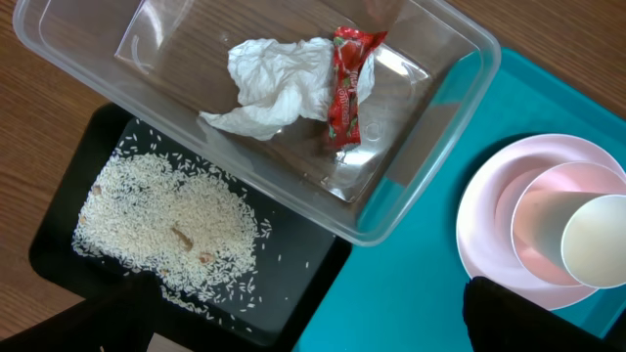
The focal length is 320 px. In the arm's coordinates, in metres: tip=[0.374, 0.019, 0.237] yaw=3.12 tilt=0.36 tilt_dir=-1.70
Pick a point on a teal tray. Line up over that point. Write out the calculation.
Teal tray: at (392, 304)
Where the gripper would land: (305, 198)
Offset right in the picture ≈ 0.098 m
Offset up in the picture ≈ -0.133 m
Picture right, in the arm's axes = (cos(yaw), sin(yaw)) = (cos(3.12), sin(3.12)) = (-1.000, 0.022)
Picture up, in the arm's axes = (-sin(yaw), cos(yaw)) = (-0.022, -1.000)
Move = offset right × picture right + offset up × picture up = 0.098 × (-1.000, 0.022) + (-0.133) × (-0.022, -1.000) = (-0.095, 0.135) m
Goal = tip + move = (0.374, 0.019) + (-0.095, 0.135) = (0.279, 0.154) m
Length of the move = √((-0.095)² + 0.135²) = 0.165 m
Already lined up (within 0.02 m)? 0.165 ≥ 0.02, so no
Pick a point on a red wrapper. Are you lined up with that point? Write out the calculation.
Red wrapper: at (355, 42)
Where the gripper would land: (305, 198)
Offset right in the picture ≈ 0.047 m
Offset up in the picture ≈ 0.140 m
Picture right, in the arm's axes = (cos(yaw), sin(yaw)) = (cos(3.12), sin(3.12)) = (-1.000, 0.022)
Picture up, in the arm's axes = (-sin(yaw), cos(yaw)) = (-0.022, -1.000)
Move = offset right × picture right + offset up × picture up = 0.047 × (-1.000, 0.022) + 0.140 × (-0.022, -1.000) = (-0.050, -0.139) m
Goal = tip + move = (0.374, 0.019) + (-0.050, -0.139) = (0.324, -0.120) m
Length of the move = √((-0.050)² + (-0.139)²) = 0.148 m
Lined up (within 0.02 m)? 0.148 ≥ 0.02, so no
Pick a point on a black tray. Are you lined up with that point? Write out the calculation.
Black tray: at (291, 284)
Where the gripper would land: (305, 198)
Offset right in the picture ≈ -0.014 m
Offset up in the picture ≈ -0.108 m
Picture right, in the arm's axes = (cos(yaw), sin(yaw)) = (cos(3.12), sin(3.12)) = (-1.000, 0.022)
Picture up, in the arm's axes = (-sin(yaw), cos(yaw)) = (-0.022, -1.000)
Move = offset right × picture right + offset up × picture up = -0.014 × (-1.000, 0.022) + (-0.108) × (-0.022, -1.000) = (0.016, 0.108) m
Goal = tip + move = (0.374, 0.019) + (0.016, 0.108) = (0.390, 0.127) m
Length of the move = √(0.016² + 0.108²) = 0.109 m
Lined up (within 0.02 m)? 0.109 ≥ 0.02, so no
